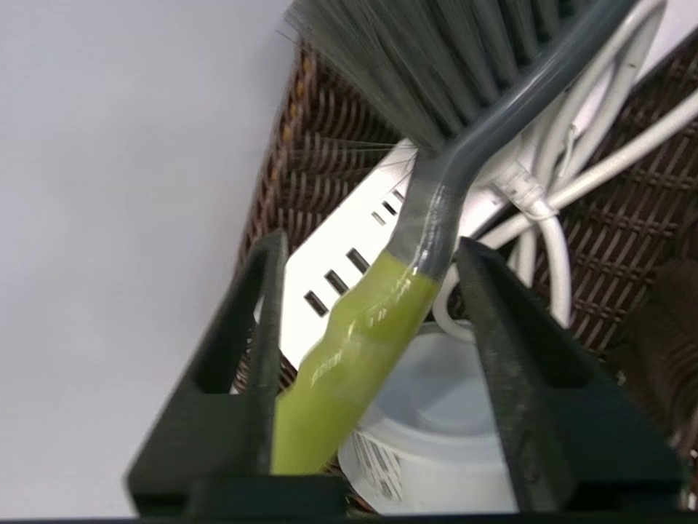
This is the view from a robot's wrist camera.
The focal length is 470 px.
Q: Where in the image do you see the white power strip, and how far from the camera (in centimetres)?
A: (339,255), 20.4 cm
Q: Point to a white round container, then give the depth in centimetres.
A: (432,429), 17.2 cm
Q: What is the true 3D distance from the spot at (427,124) to the spot at (427,273)? Answer in centimetres.
A: 4.6
Q: Estimate depth: the spot at (265,42). Answer in centimetres.
A: 20.1
